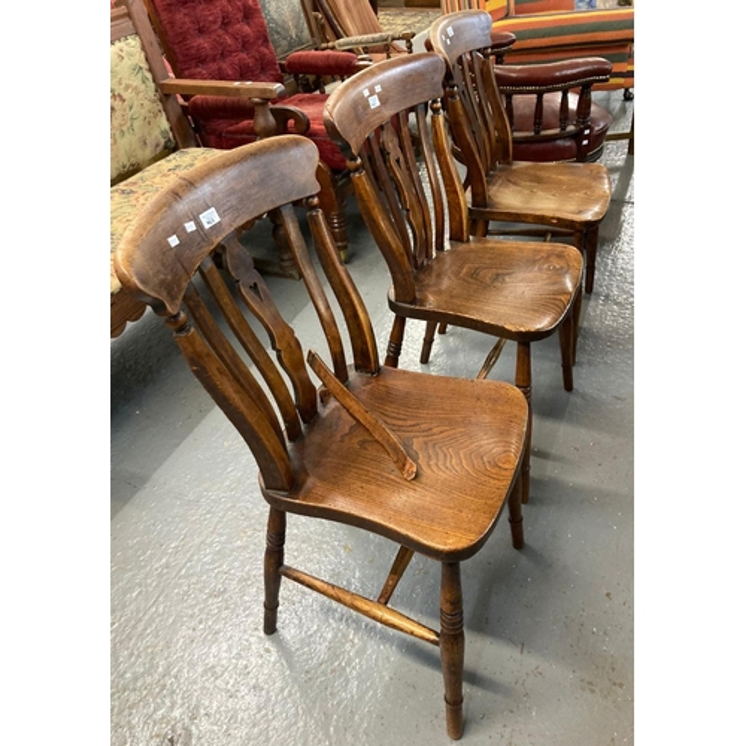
**Question:** What's the span of the second wooden chair at [419, 236] along its longest direction? A rough figure will do.
**Answer:** About 86 centimetres

**Question:** Estimate the distance from the camera to the vertical back slat at [249, 346]. A rough figure will do.
**Answer:** About 134 centimetres

**Question:** The vertical back slat at [249, 346] to the second wooden chair at [419, 236], how far? A rough figure will do.
**Answer:** About 58 centimetres

**Question:** Please report the distance between the lens and the second wooden chair at [419, 236]. A rough figure will do.
**Answer:** About 180 centimetres

